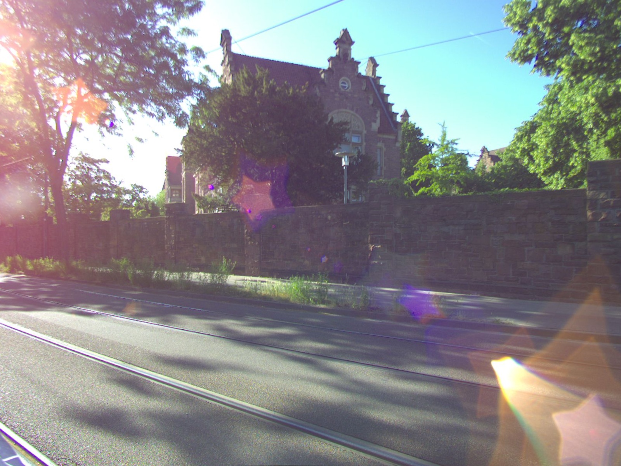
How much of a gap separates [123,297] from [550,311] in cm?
990

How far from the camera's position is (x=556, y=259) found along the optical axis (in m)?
8.41

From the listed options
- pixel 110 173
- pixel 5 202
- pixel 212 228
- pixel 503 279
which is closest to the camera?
pixel 503 279

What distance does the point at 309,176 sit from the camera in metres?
18.3

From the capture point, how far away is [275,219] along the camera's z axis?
1282cm

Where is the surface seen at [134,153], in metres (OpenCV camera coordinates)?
(-9.07, -3.98, 19.38)

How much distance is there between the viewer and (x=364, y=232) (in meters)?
11.0

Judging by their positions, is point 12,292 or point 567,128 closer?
point 12,292

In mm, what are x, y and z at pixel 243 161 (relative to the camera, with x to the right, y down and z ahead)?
(-3151, -3264, 18084)

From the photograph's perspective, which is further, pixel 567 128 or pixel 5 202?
pixel 5 202

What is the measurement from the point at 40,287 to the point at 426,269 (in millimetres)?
12064

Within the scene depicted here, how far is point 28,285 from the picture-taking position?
13.1m

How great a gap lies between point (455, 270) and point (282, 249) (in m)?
5.39

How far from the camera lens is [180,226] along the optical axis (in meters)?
15.8

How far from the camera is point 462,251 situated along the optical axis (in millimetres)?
9495

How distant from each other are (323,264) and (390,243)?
2290 millimetres

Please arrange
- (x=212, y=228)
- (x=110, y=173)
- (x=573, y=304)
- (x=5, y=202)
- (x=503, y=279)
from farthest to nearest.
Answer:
(x=110, y=173)
(x=5, y=202)
(x=212, y=228)
(x=503, y=279)
(x=573, y=304)

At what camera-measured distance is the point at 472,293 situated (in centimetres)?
925

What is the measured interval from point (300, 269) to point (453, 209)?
4894mm

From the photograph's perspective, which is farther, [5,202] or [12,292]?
[5,202]

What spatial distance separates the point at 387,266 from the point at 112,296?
25.1 feet

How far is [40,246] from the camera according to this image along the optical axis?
948 inches

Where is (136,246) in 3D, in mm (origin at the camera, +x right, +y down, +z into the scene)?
(-8129, 631, 17595)
